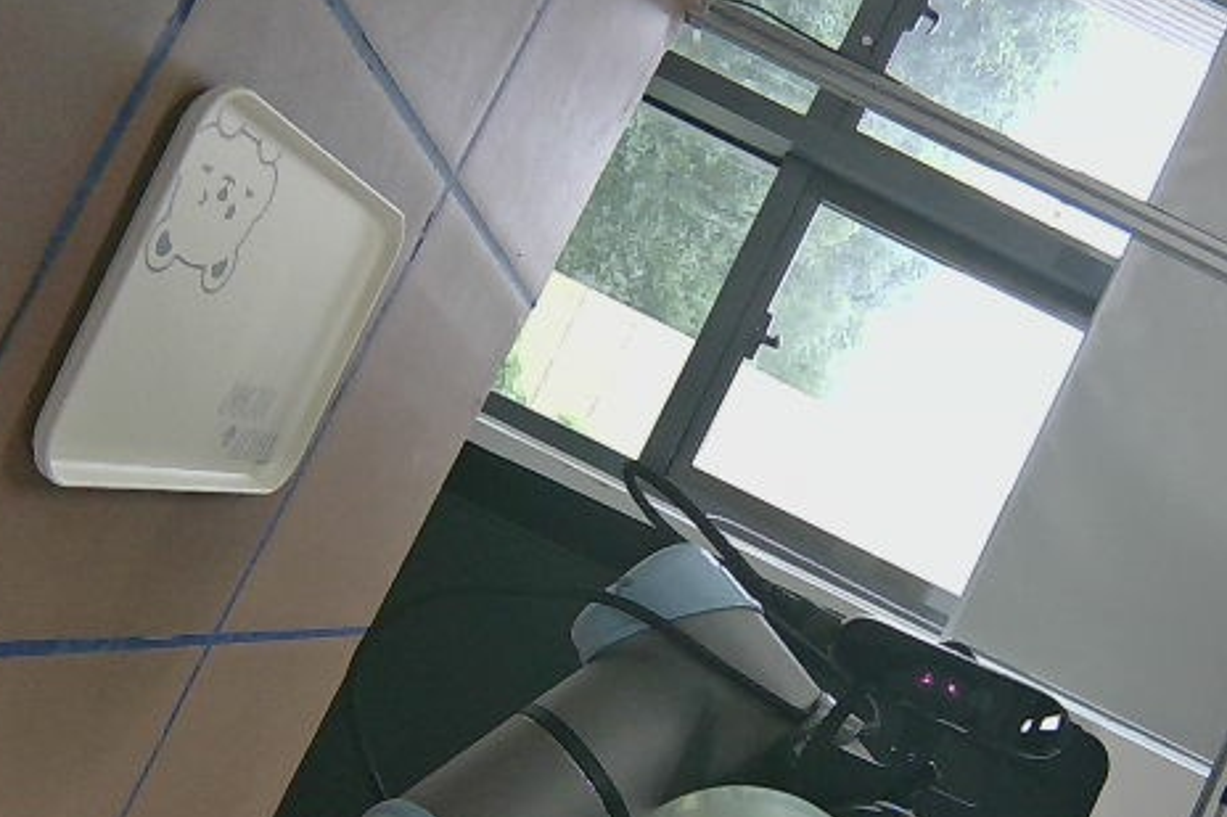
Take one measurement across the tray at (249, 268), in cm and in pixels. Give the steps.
Physical size ~ 22.5 cm
Edge pixels: (145, 487), (311, 144)
Apparent size = sqrt((311 - 145)**2 + (487 - 144)**2) = 381 px
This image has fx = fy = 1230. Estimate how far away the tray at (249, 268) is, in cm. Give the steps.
Depth = focal length * physical size / apparent size = 1230 * 22.5 / 381 = 72.6 cm
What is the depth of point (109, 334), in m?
0.620
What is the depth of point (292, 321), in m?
0.819
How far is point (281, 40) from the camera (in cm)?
65.3
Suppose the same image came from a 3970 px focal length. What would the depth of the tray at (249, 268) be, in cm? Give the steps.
Depth = focal length * physical size / apparent size = 3970 * 22.5 / 381 = 234.4 cm
